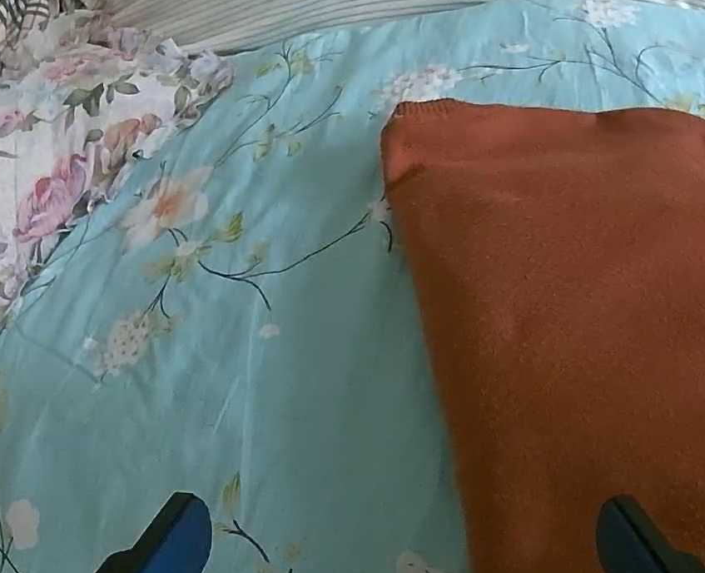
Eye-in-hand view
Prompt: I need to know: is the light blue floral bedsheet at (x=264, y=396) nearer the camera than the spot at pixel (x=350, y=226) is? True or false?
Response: true

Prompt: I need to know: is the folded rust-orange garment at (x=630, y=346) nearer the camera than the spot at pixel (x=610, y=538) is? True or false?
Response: false

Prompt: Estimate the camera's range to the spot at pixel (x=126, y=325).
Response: about 33.4 centimeters

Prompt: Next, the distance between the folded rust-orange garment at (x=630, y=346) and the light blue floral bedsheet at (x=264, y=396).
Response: about 17.7 centimeters

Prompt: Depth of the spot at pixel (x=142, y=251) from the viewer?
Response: about 39.4 centimeters

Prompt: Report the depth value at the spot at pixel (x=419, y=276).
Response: about 25.4 centimeters

